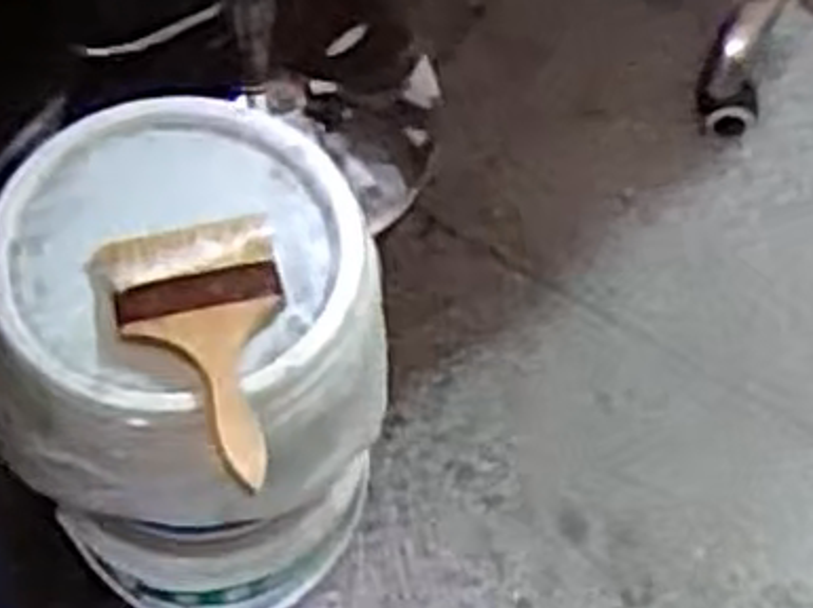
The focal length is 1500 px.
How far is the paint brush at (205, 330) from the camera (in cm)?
93.2
